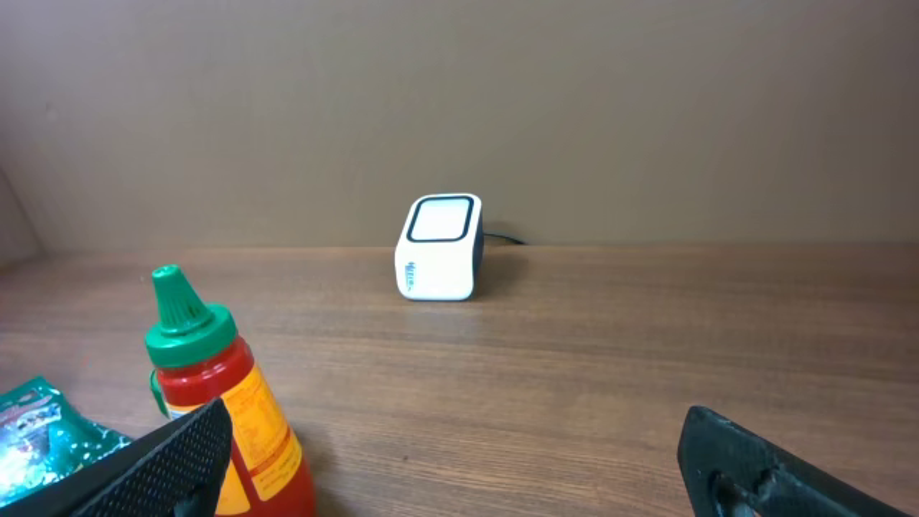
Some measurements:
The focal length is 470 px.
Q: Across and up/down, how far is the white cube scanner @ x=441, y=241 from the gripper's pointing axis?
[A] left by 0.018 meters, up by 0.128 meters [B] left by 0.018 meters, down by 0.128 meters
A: B
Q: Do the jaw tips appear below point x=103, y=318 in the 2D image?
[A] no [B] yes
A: B
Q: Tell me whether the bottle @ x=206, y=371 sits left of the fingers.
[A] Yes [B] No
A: A
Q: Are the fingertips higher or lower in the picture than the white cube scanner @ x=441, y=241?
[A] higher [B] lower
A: B
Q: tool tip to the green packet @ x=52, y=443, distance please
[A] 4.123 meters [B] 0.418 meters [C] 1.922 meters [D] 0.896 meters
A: B
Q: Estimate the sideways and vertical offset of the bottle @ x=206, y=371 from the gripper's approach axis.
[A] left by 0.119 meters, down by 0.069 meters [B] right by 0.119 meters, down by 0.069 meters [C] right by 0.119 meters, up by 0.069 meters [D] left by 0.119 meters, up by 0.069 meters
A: A
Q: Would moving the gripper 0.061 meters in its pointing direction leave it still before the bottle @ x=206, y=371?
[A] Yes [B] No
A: A
